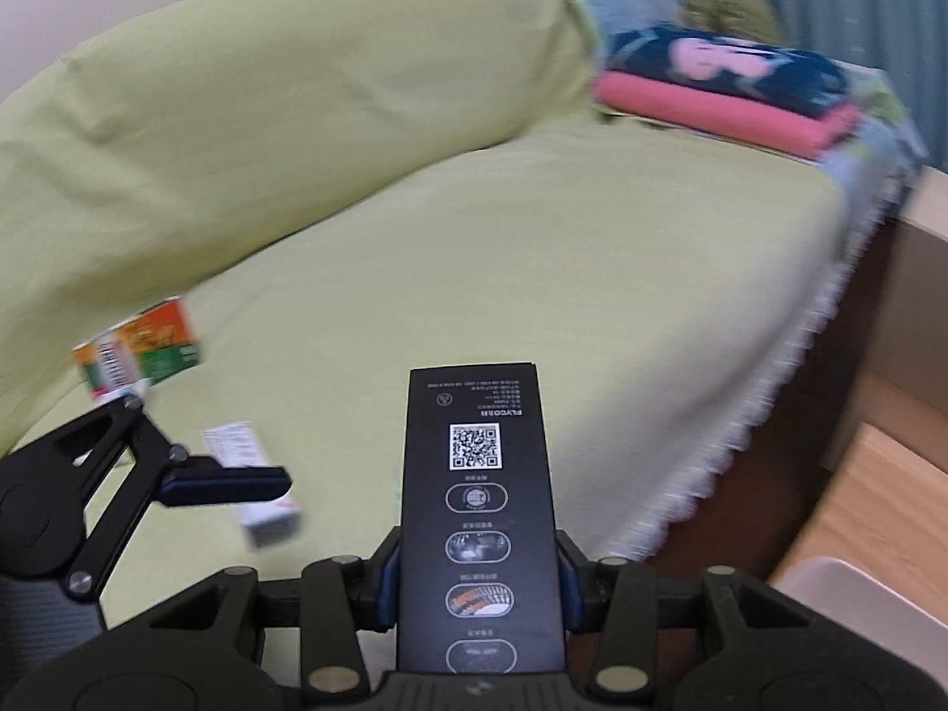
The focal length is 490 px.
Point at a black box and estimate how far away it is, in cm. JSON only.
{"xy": [483, 525], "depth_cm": 10.9}
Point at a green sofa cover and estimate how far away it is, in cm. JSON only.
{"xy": [489, 261], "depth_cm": 47.3}
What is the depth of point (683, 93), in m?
0.742
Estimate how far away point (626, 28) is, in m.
0.803
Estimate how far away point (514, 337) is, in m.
0.383
